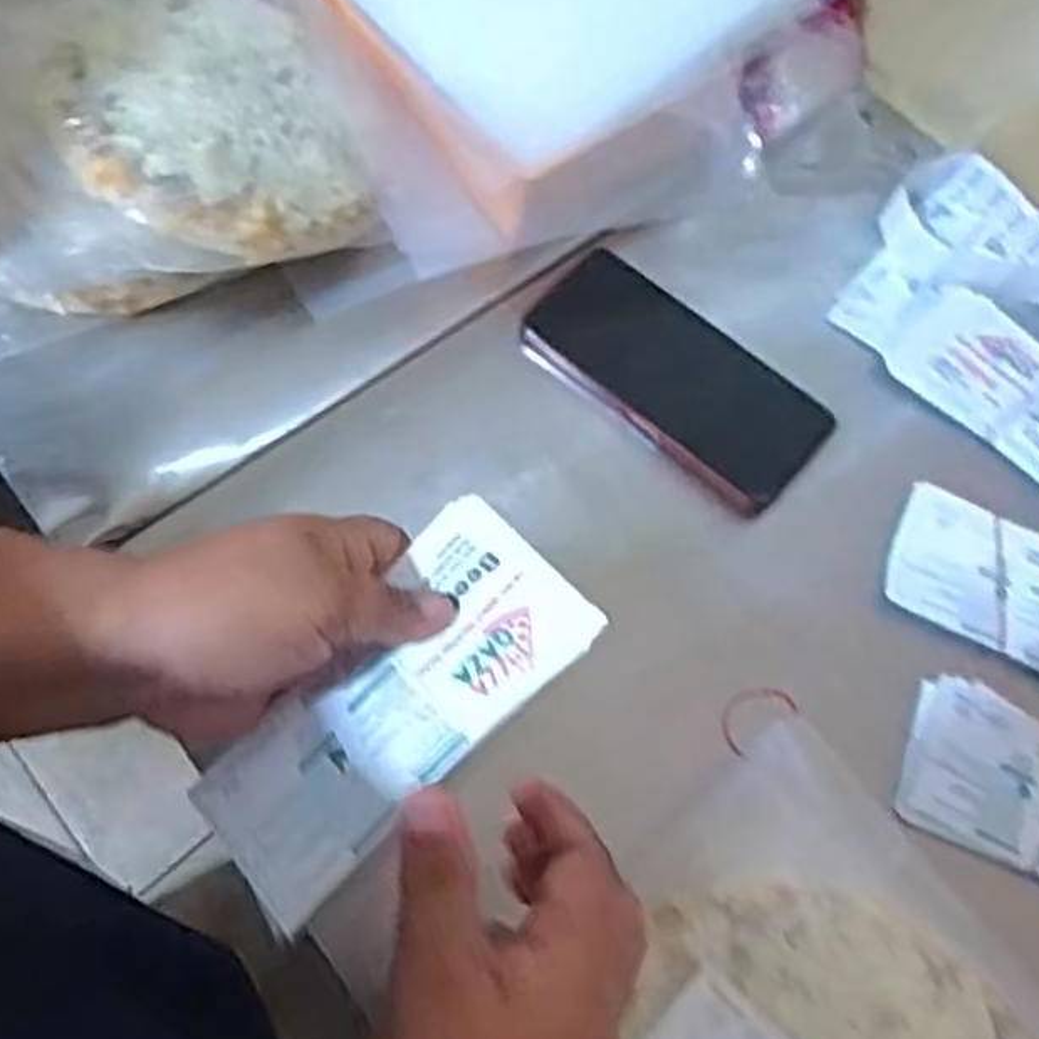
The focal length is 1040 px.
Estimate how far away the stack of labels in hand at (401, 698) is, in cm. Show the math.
Edge pixels: (235, 867), (544, 558)
Real span ~ 15.3 cm
Span in the image = sqrt((544 - 235)**2 + (867 - 558)**2) = 437 px
Distance from the camera = focal length * real span / span in the image = 1040 * 15.3 / 437 = 36.4 cm
